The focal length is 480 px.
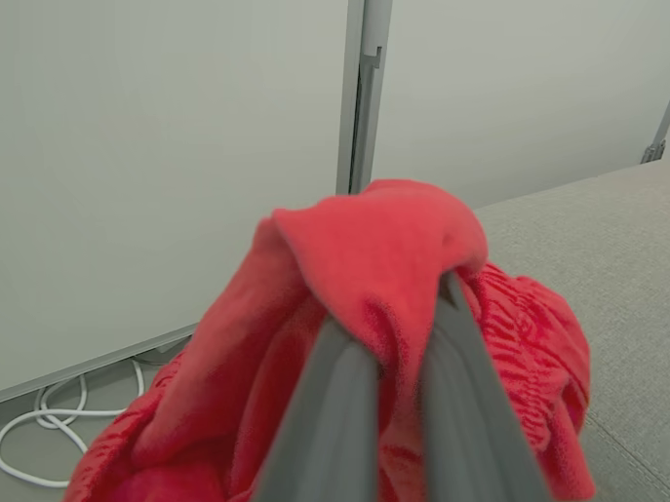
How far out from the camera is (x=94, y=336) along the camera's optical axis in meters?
0.74

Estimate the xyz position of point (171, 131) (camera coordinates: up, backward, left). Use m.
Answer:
(0.155, -0.636, 0.207)

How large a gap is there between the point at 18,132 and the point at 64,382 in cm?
42.8

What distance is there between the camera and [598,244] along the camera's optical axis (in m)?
0.52

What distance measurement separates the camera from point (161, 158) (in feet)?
2.13

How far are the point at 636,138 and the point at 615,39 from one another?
1.311ft

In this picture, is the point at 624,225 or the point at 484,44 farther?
the point at 484,44

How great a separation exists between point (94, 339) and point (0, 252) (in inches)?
7.36

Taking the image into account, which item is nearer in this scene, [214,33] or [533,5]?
[214,33]

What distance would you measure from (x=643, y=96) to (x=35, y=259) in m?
1.38

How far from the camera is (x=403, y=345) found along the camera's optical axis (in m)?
0.07

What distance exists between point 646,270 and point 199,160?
22.59 inches

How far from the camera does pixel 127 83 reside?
0.58 m

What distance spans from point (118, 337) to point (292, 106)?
424 mm

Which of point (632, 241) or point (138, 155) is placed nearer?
point (632, 241)

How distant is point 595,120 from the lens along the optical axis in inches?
43.32

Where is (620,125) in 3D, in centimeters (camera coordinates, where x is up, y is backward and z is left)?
(34.1, -117.8, -78.1)

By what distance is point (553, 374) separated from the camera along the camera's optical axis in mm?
118

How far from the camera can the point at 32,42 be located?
0.52 metres

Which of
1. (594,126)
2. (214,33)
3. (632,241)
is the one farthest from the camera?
(594,126)

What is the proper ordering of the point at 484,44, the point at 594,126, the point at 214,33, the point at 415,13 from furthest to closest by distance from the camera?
1. the point at 594,126
2. the point at 484,44
3. the point at 415,13
4. the point at 214,33

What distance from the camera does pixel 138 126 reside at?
61.4 centimetres

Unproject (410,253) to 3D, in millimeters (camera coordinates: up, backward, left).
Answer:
(-1, -84, -13)
